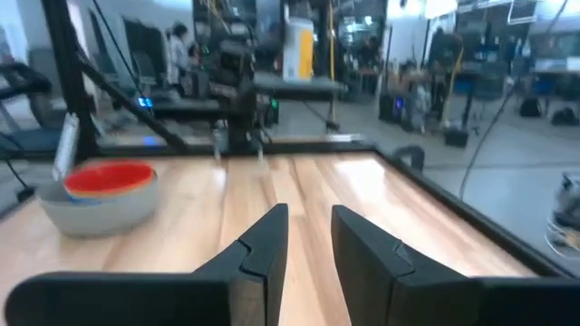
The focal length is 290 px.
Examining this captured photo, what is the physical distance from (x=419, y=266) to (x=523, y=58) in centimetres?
478.1

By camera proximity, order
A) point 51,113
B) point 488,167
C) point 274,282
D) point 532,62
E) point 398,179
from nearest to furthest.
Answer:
point 274,282
point 398,179
point 51,113
point 488,167
point 532,62

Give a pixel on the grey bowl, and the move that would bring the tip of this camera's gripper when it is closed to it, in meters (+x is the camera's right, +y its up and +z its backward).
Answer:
(104,207), offset (-0.254, -0.039, -0.277)

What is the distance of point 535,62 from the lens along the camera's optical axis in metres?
3.809

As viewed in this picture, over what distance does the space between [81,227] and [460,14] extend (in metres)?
4.603

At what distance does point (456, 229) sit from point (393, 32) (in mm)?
4253

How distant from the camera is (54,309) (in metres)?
0.034

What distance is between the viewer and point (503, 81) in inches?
151.22

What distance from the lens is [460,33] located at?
376.4cm

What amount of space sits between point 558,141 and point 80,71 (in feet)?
16.838

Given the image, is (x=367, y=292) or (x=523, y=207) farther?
(x=523, y=207)

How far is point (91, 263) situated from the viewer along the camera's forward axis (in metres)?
0.361

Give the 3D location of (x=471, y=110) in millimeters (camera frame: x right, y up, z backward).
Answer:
(2540, 753, -4021)

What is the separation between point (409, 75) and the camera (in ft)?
13.515

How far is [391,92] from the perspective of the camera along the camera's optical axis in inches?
167.95

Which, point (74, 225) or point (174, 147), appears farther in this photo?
point (174, 147)

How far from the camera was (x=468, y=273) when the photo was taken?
366 mm

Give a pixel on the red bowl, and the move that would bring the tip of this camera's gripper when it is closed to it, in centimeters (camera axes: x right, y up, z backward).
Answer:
[110, 177], offset (-30.1, -0.2, -36.6)

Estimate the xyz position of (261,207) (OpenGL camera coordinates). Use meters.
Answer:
(-0.045, -0.074, -0.502)
